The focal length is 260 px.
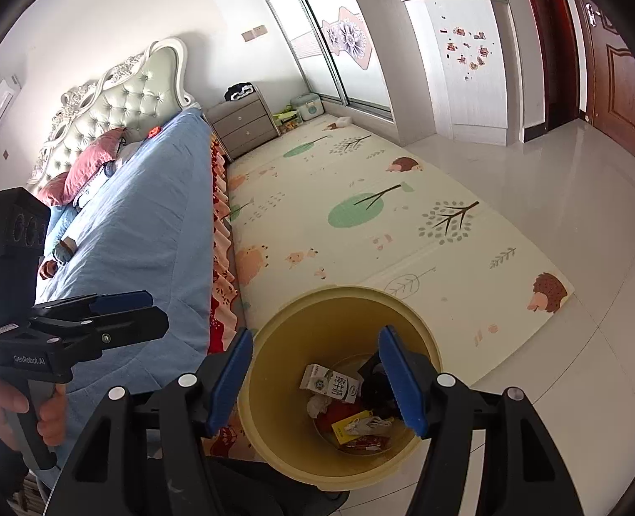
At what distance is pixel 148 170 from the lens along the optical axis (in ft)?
1.802

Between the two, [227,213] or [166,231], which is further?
[227,213]

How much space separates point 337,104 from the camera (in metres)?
1.513

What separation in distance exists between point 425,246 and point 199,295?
60.0cm

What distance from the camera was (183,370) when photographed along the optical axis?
29.2 cm

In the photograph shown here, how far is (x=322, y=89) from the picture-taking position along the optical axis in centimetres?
161.5

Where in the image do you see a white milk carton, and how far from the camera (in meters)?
[335,385], 0.447 meters

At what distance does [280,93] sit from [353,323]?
2.070 metres

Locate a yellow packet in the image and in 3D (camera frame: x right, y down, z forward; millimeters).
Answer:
[348,428], at (59, 316, 397)

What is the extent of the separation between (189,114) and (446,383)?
1.733 meters

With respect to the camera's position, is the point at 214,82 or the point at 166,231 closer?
the point at 166,231

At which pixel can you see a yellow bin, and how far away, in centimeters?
[281, 362], 41.3 centimeters

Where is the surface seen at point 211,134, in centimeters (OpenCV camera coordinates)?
(-68.9, -81.9, 144.0)

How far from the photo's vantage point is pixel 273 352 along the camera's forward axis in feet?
1.288

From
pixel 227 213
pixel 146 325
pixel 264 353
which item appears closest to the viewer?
pixel 146 325

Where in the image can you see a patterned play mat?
(356, 220)

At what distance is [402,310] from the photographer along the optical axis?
0.327m

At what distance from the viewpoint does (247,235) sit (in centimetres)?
101.7

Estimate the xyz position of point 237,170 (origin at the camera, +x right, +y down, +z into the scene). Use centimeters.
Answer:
(-52.1, -57.1, 154.7)

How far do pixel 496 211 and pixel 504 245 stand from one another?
14.7 cm

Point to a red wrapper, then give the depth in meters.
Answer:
[364,443], 0.407 meters

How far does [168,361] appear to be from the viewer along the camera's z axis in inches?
11.12
